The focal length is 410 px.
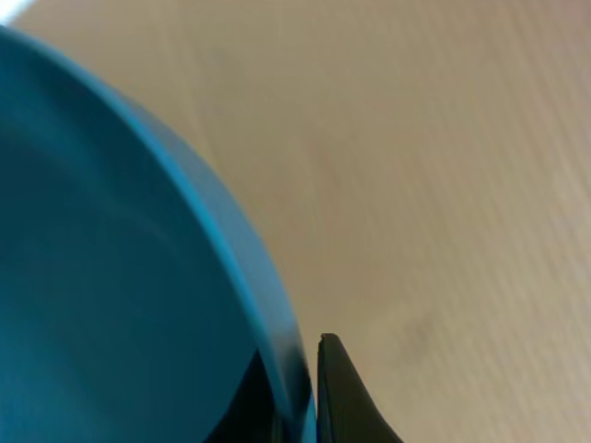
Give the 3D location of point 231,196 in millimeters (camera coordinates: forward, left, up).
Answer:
(256, 39, 16)

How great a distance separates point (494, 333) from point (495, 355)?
0.037 ft

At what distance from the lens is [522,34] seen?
18.4cm

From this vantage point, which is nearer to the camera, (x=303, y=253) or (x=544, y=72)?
(x=544, y=72)

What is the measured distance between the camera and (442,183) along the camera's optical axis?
20.5 cm

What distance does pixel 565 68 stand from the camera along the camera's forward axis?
0.178 metres

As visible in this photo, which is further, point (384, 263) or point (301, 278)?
point (301, 278)

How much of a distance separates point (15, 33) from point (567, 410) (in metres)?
0.434

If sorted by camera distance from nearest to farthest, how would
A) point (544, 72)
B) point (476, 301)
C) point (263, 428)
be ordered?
1. point (263, 428)
2. point (544, 72)
3. point (476, 301)

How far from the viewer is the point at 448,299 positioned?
8.30 inches

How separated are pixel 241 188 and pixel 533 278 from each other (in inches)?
6.54

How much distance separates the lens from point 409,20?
20.3 cm

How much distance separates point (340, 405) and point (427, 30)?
19.1cm

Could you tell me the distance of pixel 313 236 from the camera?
0.780ft

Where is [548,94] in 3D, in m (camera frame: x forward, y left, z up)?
(0.182, -0.115, 0.058)

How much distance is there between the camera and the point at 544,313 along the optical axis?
0.193 meters

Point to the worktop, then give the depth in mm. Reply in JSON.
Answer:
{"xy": [509, 145], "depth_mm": 191}

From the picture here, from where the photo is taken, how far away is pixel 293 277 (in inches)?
9.71
